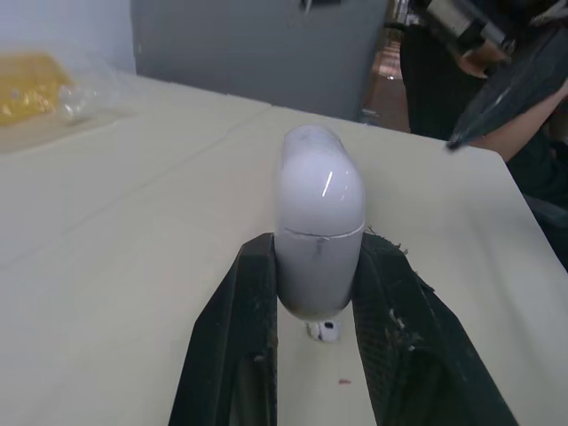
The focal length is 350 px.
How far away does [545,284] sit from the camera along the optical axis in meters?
0.273

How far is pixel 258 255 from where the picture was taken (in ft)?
0.253

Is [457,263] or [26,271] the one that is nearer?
[26,271]

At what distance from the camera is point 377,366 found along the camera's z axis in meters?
0.068

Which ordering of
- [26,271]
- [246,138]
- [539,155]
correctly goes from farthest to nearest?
1. [539,155]
2. [246,138]
3. [26,271]

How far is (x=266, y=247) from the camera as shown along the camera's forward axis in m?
0.081

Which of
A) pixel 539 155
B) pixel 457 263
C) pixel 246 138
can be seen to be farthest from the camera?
pixel 539 155

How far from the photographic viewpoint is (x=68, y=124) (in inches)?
17.23

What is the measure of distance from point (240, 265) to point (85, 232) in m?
0.244

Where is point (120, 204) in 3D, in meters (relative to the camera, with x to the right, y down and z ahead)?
(-0.145, -0.009, 0.305)

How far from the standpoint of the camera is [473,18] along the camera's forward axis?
138mm

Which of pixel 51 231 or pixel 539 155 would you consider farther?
pixel 539 155

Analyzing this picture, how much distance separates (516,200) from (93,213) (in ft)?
1.478

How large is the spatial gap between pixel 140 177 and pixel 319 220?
32.1cm

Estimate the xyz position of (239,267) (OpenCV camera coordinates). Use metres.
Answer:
(-0.010, 0.011, 0.074)

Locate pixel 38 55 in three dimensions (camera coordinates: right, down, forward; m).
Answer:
(-0.314, -0.203, 0.437)

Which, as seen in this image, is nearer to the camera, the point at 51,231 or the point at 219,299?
the point at 219,299

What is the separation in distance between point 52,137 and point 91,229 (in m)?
0.218

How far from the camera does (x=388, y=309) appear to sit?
63 millimetres

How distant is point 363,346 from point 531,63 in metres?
0.098

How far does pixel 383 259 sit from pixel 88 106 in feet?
1.602

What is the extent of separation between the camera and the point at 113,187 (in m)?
0.329

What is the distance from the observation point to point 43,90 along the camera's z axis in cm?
43.2
